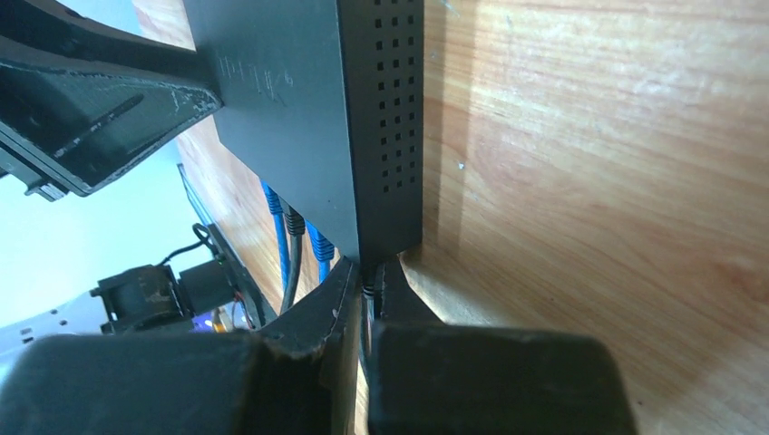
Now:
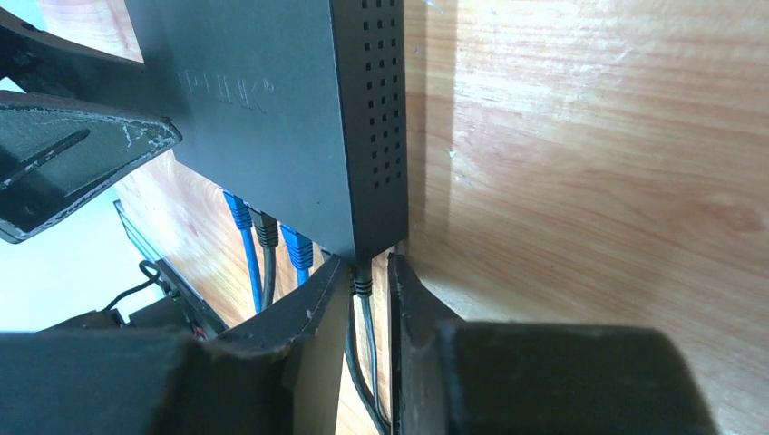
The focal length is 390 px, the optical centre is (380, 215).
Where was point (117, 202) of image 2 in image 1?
[180, 165]
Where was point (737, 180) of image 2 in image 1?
[760, 244]
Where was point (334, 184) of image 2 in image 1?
[340, 184]
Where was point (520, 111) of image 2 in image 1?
[529, 131]
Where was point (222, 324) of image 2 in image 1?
[259, 293]
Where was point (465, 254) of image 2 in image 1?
[468, 269]
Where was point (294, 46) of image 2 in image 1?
[307, 43]
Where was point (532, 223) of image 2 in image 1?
[535, 250]
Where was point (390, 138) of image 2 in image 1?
[403, 141]
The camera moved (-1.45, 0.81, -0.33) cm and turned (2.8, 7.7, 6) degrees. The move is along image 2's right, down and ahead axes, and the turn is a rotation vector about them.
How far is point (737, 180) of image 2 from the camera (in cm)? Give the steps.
Match in image 1: (760, 244)
Lens distortion: small
With the camera's turn undone = (760, 244) rotated by (-2.8, -7.7, -6) degrees = (672, 226)
Parallax in x = 672 − 737 = -65 px
Pixels from centre = 672 − 380 = 292 px
Depth = (focal length × move right − pixels from centre × move ahead) ÷ parallax = (390 × (-1.45) − 292 × (-0.33)) ÷ (-65) = (-565.5 − (-96.36)) ÷ (-65) = -469.14 ÷ (-65) = 7.2 cm
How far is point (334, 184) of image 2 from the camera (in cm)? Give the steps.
Match in image 1: (340, 184)
Lens distortion: small
With the camera's turn undone = (340, 184) rotated by (-2.8, -7.7, -6) degrees = (284, 210)
Parallax in x = 284 − 334 = -50 px
Pixels from centre = 284 − 380 = -96 px
Depth = (focal length × move right − pixels from centre × move ahead) ÷ parallax = (390 × (-1.45) − (-96) × (-0.33)) ÷ (-50) = (-565.5 − 31.68) ÷ (-50) = -597.18 ÷ (-50) = 11.9 cm
